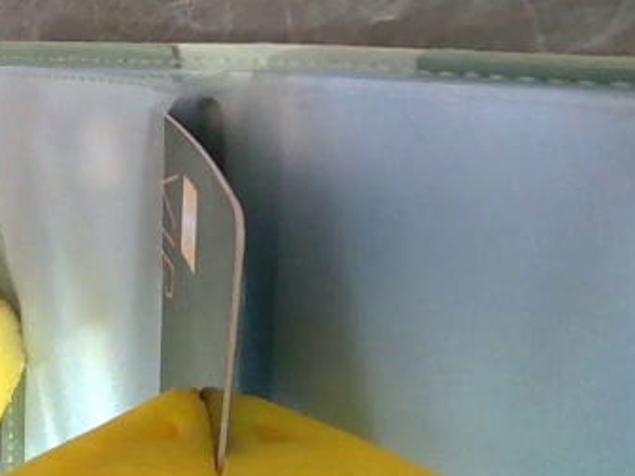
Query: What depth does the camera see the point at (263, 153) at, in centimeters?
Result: 10.4 cm
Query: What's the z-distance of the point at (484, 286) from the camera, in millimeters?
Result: 86 mm
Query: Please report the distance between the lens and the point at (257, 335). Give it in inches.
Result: 4.3 in
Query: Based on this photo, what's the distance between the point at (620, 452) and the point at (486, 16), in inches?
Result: 1.9 in
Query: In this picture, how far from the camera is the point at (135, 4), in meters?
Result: 0.120 m
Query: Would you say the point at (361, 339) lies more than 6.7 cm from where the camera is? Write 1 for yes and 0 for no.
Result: 1
